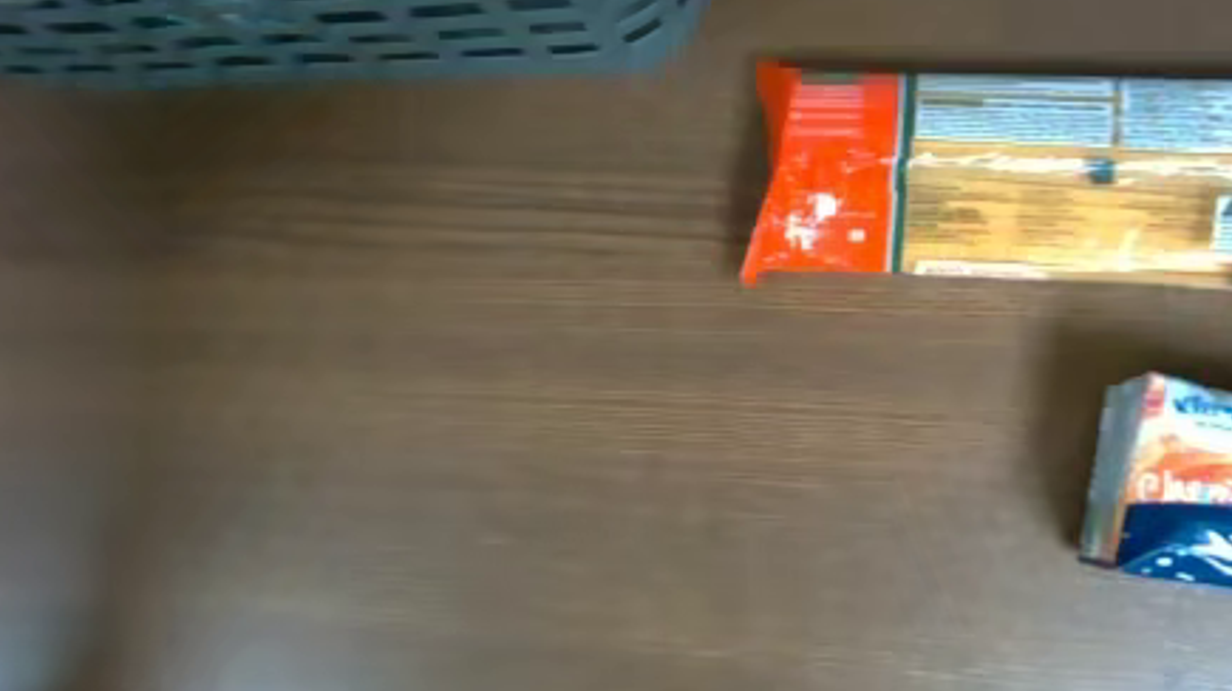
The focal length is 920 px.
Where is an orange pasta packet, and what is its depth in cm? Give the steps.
Location: (1210, 182)
Edge pixels: (1140, 279), (1146, 81)
Size in the image = sqrt((1146 - 1140)**2 + (279 - 81)**2) = 198 px
True size ~ 7.7 cm
Depth = focal length * true size / size in the image = 920 * 7.7 / 198 = 35.8 cm
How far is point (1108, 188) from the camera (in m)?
0.354
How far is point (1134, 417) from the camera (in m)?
0.337
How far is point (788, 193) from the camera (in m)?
0.371
